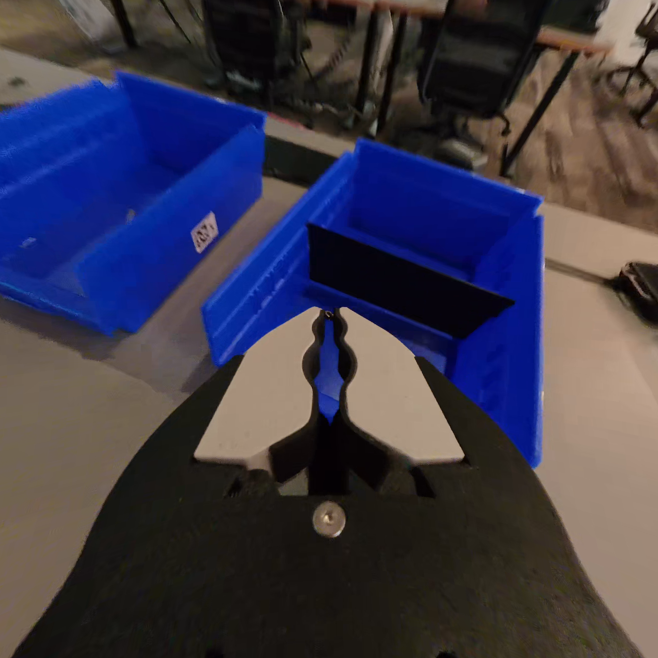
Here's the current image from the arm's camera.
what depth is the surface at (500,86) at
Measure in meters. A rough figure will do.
1.49 meters.
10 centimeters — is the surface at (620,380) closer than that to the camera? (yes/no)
No.
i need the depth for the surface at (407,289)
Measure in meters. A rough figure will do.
0.27 meters.
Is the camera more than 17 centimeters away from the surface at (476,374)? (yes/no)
Yes.
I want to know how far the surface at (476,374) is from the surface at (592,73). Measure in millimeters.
5950 millimeters.
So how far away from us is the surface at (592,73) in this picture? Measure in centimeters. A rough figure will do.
369 centimeters.
